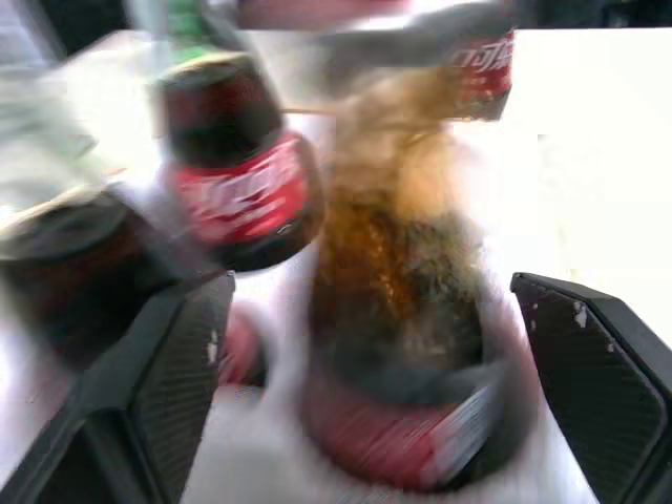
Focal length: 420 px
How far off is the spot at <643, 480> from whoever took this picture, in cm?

About 6.2 cm from the camera.

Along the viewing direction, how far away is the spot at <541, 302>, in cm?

Roughly 9.0 cm from the viewpoint.

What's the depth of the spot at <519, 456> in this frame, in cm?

9.4 cm.

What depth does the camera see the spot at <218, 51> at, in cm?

Approximately 14.9 cm.

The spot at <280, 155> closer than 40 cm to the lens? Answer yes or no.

Yes.

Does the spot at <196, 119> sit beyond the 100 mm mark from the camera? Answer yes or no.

Yes.

